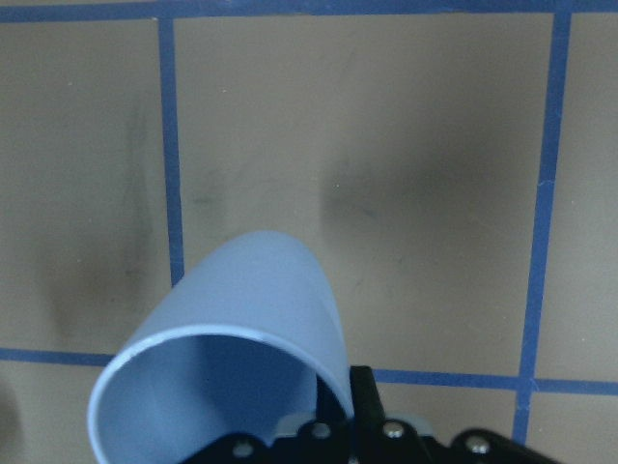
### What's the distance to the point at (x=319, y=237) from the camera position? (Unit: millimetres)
293 mm

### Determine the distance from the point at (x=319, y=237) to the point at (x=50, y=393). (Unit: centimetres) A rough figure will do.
24 cm

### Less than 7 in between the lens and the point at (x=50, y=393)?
no

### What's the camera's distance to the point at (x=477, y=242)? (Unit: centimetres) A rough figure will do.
28 cm

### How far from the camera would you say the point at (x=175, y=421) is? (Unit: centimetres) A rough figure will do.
17 cm

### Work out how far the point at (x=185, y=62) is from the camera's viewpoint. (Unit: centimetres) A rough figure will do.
28 cm

